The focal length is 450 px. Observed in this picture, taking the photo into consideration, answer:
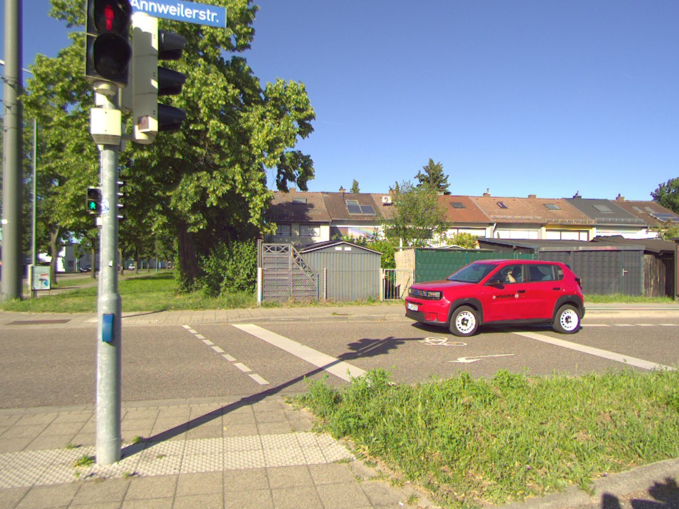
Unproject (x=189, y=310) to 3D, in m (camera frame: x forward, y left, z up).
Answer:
(11.22, 3.81, -1.37)

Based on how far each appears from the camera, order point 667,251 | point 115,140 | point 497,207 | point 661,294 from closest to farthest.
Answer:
point 115,140
point 661,294
point 667,251
point 497,207

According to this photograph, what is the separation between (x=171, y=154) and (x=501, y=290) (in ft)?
35.3

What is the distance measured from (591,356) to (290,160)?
12568mm

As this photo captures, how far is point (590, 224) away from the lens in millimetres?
42859

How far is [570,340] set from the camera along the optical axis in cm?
854

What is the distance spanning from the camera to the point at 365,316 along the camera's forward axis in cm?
1101

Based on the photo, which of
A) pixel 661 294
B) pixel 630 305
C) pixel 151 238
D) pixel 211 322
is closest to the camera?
pixel 211 322

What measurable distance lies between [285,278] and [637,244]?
50.3ft

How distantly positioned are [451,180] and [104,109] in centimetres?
6250

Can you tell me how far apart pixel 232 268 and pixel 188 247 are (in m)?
3.28

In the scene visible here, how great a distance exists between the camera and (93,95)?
2886 millimetres

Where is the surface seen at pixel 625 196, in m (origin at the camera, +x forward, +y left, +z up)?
(48.08, -29.61, 5.73)

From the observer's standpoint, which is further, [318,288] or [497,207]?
[497,207]

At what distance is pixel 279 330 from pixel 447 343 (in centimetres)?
313

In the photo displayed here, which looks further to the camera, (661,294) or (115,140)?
(661,294)

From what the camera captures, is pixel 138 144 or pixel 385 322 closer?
pixel 385 322

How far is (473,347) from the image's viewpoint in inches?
297

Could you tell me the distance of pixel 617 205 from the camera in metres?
45.4

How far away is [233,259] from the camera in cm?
1432

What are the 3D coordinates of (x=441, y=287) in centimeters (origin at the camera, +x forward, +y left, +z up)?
(933, -209, -65)

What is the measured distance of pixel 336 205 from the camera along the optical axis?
40.3 meters

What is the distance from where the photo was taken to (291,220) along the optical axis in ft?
121
